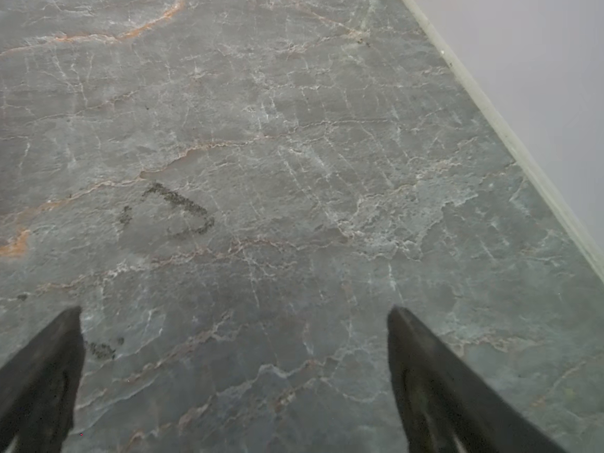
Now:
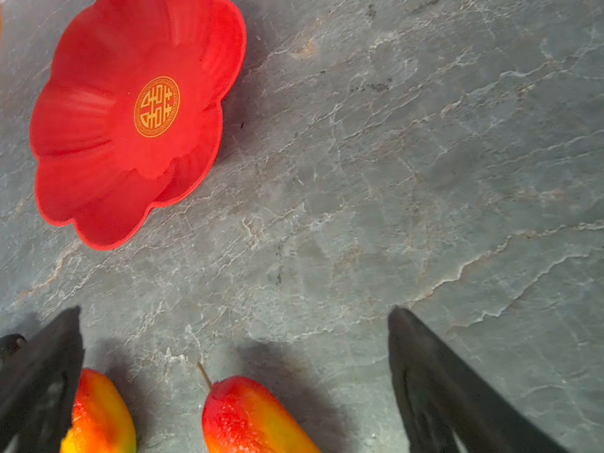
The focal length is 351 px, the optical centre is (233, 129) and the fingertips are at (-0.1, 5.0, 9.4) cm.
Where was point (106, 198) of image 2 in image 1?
out of view
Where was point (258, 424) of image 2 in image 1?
out of view
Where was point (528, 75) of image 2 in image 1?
[288, 376]
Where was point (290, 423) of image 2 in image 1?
out of view
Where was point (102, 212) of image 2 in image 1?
out of view
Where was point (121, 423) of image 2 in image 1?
out of view
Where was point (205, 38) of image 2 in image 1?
out of view
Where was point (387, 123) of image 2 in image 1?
[94, 433]
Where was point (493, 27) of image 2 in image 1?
[259, 289]
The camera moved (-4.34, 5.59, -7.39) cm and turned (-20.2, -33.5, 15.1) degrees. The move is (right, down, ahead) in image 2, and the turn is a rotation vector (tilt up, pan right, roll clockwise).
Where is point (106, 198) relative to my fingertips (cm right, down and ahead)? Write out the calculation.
Same point in image 1: out of view, so can't triangulate
Estimated depth ≈ 31.9 cm
Right of the camera ≈ -11.5 cm
Down from the camera ≈ 5.9 cm
Offset = (right, down, depth) - fingertips = (-11.5, 5.9, 31.9) - (-0.1, 5.0, 9.4) = (-11.4, 0.9, 22.5) cm
Would the fingertips close on that exact spot? no
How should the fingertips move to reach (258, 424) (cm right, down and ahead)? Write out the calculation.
Same point in image 1: out of view, so can't triangulate
Estimated depth ≈ 18.8 cm
Right of the camera ≈ 1.4 cm
Down from the camera ≈ 14.9 cm
Offset = (right, down, depth) - fingertips = (1.4, 14.9, 18.8) - (-0.1, 5.0, 9.4) = (1.5, 9.9, 9.4) cm
Would the fingertips close on that exact spot? no
